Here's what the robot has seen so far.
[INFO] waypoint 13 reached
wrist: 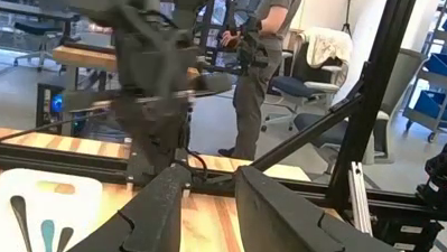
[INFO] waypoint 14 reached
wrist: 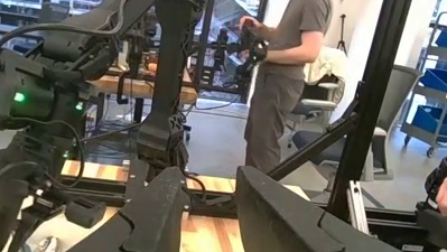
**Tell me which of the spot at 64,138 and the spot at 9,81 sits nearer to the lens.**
The spot at 9,81

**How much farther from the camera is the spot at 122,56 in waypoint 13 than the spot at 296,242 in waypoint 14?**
29 centimetres

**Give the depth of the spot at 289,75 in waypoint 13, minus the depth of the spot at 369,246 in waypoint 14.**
352 centimetres

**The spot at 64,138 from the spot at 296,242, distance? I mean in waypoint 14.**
38 centimetres

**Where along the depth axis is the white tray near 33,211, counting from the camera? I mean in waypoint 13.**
49 centimetres

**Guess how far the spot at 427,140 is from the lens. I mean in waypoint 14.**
454 centimetres

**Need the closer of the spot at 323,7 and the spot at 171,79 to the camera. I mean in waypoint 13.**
The spot at 171,79

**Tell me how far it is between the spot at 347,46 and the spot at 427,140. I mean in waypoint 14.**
144 centimetres

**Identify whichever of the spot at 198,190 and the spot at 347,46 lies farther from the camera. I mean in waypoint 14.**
The spot at 347,46

